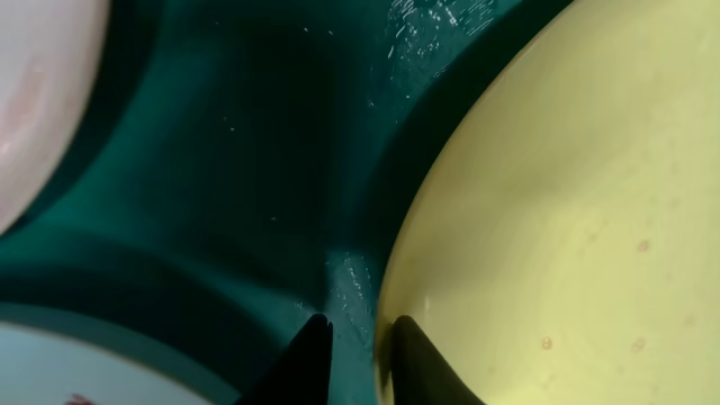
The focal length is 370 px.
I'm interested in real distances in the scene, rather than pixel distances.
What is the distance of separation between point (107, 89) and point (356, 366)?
9.8 centimetres

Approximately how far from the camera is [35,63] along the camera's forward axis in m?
0.074

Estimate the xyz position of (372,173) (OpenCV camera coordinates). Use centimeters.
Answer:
(0.3, -0.7, 9.0)

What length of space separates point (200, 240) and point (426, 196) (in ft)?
0.194

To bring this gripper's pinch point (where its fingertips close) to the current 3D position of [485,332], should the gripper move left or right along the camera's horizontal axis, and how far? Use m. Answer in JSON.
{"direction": "right", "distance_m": 0.037}

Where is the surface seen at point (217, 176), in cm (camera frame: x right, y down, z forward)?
(-3.5, -0.7, 8.9)

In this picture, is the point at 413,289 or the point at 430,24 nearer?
the point at 430,24

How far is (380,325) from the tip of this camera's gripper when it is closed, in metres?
0.012

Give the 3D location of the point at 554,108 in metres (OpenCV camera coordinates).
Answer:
(0.046, -0.023, 0.088)

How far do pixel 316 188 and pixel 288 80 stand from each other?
26mm

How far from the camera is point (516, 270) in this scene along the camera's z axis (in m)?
0.101

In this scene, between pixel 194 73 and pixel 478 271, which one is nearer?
pixel 194 73

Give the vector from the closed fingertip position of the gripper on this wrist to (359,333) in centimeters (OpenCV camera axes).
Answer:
(0.0, 0.4, 1.2)

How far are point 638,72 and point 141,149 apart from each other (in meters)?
0.119

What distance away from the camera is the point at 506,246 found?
99mm

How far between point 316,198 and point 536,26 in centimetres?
6.4

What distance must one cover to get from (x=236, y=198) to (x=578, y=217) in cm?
8.9

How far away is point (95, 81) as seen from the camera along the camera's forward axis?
78mm

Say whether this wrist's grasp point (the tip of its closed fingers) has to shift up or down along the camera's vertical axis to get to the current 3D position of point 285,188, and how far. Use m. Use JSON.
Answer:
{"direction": "up", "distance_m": 0.037}

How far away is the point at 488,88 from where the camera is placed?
0.085 m

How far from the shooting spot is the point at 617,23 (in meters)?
0.082

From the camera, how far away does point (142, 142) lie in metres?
0.084

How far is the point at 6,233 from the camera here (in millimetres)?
90

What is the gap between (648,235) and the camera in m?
0.099
